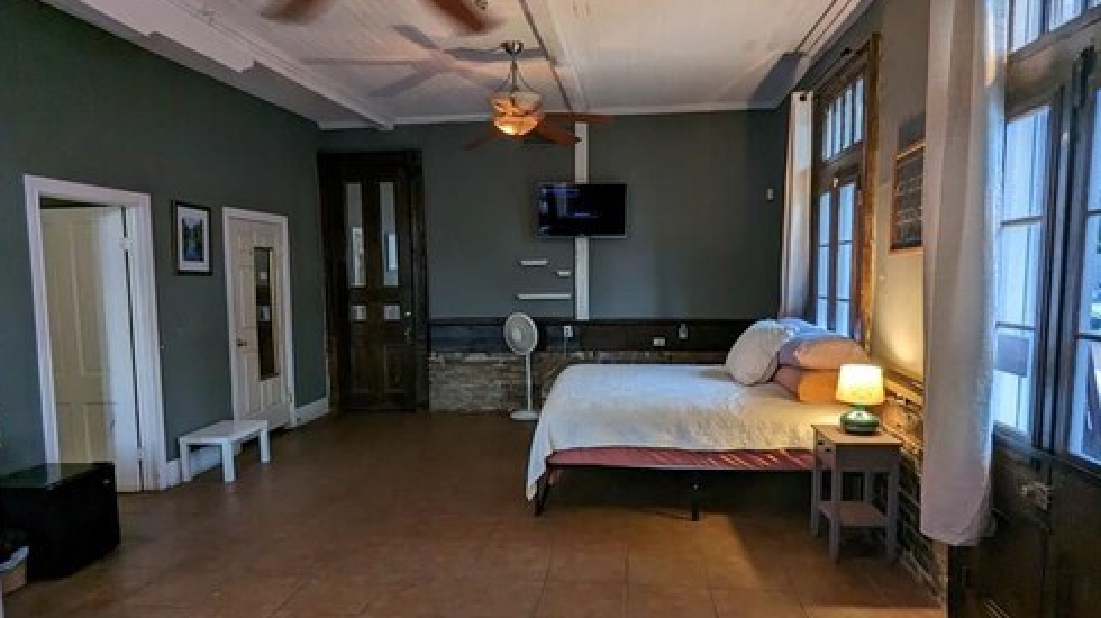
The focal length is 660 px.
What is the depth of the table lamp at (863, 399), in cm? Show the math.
Opposite edges: (859, 362), (859, 435)
Actual size ≈ 35.9 cm
Apparent size = 435 − 362 = 73 px
Depth = focal length × actual size / apparent size = 660 × 35.9 / 73 = 324.6 cm
